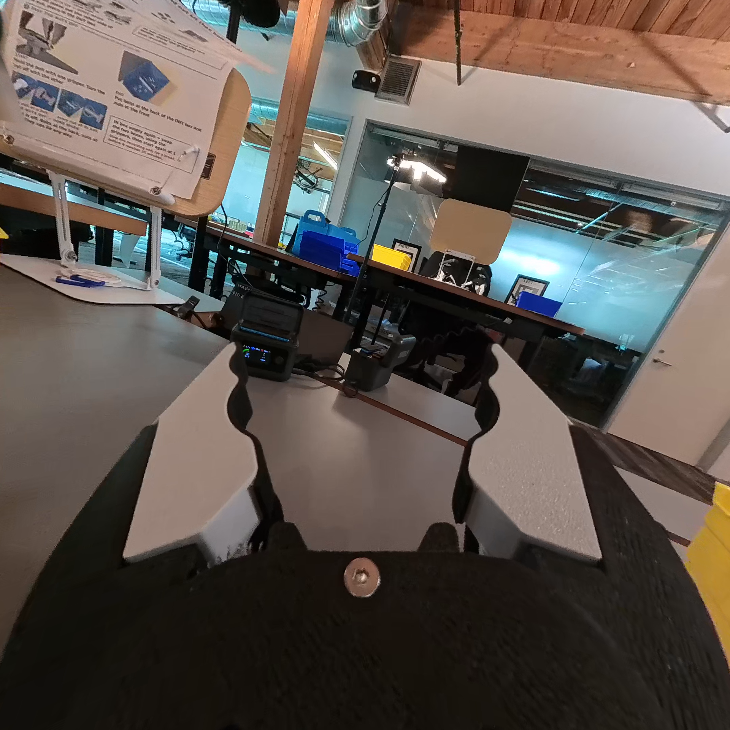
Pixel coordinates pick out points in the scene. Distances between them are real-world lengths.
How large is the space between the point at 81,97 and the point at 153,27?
15.0 cm

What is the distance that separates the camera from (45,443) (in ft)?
0.611

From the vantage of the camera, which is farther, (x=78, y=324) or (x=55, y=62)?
(x=55, y=62)

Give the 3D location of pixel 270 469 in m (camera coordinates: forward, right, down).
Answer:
(0.226, -0.070, 0.077)

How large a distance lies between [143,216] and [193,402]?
262.0 cm

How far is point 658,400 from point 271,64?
584.2 centimetres

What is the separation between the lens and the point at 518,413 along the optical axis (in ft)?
0.291

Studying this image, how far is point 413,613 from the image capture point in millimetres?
46

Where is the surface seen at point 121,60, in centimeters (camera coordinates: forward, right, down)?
(43.7, -34.7, -43.4)

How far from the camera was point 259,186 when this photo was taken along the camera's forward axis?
399.8 cm

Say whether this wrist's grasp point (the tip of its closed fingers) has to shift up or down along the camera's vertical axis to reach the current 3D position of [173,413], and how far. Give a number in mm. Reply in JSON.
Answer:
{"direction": "down", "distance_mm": 27}

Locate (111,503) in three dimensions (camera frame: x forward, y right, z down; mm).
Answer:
(65, -54, 30)

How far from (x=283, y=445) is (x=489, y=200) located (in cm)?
151.5

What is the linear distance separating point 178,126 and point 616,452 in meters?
3.757

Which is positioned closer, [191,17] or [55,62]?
[55,62]

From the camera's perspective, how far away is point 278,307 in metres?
0.398

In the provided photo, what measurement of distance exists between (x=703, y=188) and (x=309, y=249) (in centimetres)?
368.7

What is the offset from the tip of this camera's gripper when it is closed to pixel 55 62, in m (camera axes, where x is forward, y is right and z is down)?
(0.276, -0.434, -0.411)

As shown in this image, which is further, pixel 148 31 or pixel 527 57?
pixel 527 57

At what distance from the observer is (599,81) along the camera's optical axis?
9.336 feet

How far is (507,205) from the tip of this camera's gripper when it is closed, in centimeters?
152.9

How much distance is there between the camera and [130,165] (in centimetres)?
44.8

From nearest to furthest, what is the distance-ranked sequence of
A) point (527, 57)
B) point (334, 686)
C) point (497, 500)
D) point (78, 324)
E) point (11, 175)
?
point (334, 686) < point (497, 500) < point (78, 324) < point (11, 175) < point (527, 57)

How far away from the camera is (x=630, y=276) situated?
3.138m

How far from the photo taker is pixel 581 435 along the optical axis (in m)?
0.082

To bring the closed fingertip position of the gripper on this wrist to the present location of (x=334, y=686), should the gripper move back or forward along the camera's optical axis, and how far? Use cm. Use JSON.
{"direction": "back", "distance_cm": 11.4}

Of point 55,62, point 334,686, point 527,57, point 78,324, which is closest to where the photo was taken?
point 334,686
